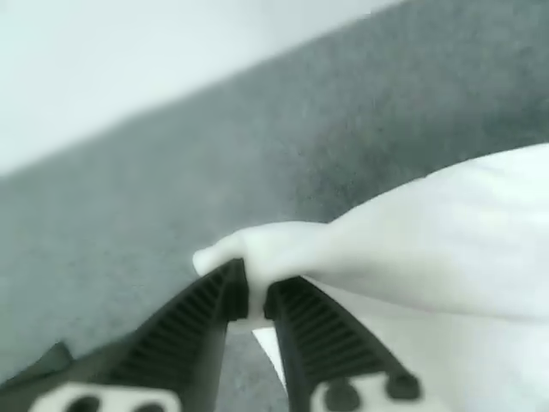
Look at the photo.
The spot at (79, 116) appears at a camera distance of 37 cm.
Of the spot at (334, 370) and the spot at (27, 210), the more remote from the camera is the spot at (27, 210).
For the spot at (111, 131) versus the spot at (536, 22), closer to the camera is the spot at (536, 22).
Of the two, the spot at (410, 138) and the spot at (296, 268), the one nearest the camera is the spot at (296, 268).
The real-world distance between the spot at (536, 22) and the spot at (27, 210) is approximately 50 cm.
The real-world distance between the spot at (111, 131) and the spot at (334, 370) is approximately 37 cm.
